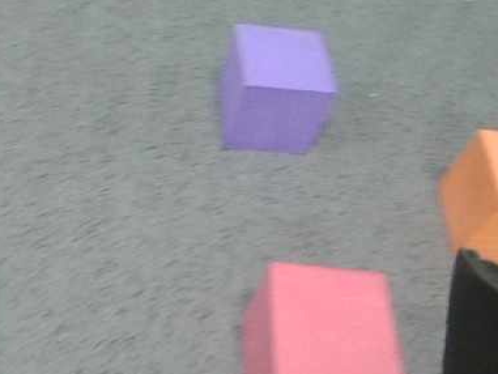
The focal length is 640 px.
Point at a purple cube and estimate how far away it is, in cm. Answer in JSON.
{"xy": [277, 89], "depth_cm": 39.8}
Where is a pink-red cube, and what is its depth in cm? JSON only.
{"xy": [324, 373], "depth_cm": 28.1}
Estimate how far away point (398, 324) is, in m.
0.372
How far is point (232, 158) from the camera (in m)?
0.432
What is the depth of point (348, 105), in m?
0.492
